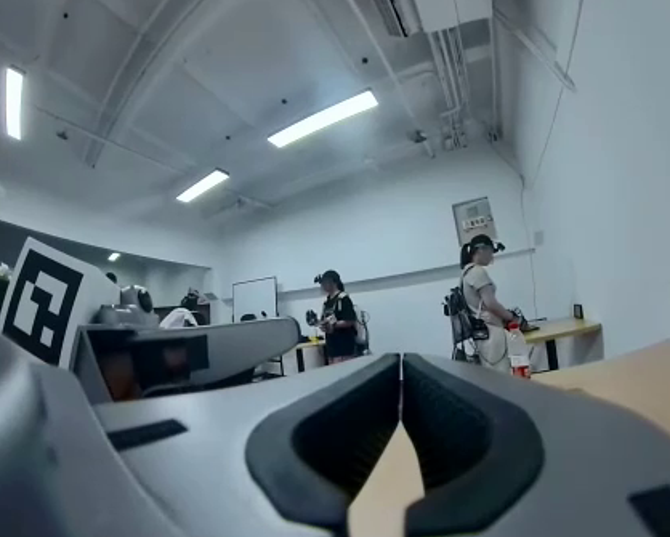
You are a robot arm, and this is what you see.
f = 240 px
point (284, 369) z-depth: 386 centimeters
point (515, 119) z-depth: 176 centimeters
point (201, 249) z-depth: 505 centimeters
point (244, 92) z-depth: 238 centimeters
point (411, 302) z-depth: 305 centimeters
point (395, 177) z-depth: 319 centimeters
